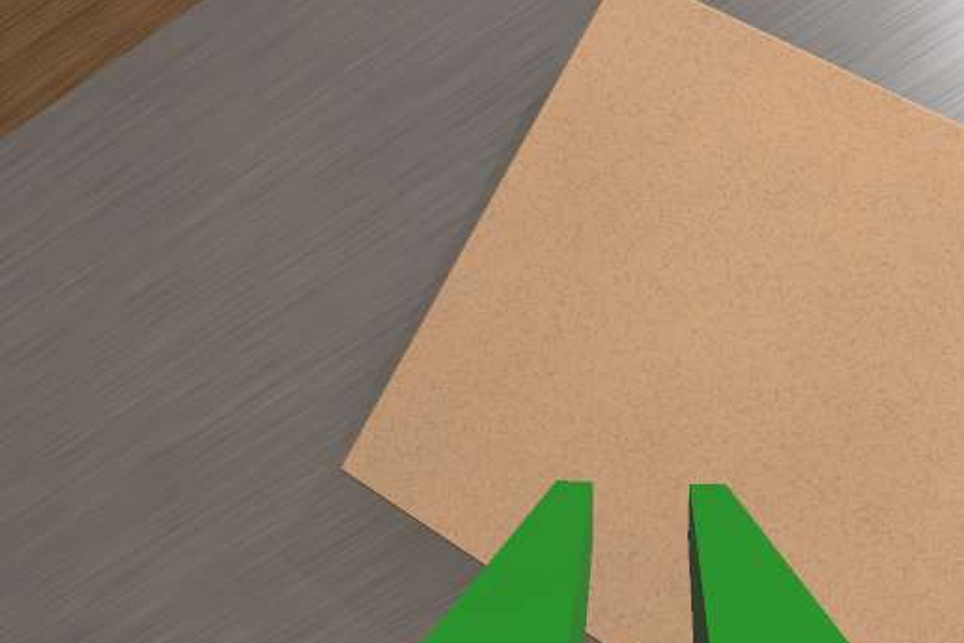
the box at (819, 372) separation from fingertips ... 0.081 m
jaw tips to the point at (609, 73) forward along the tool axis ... 0.108 m
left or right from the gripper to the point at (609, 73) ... Left
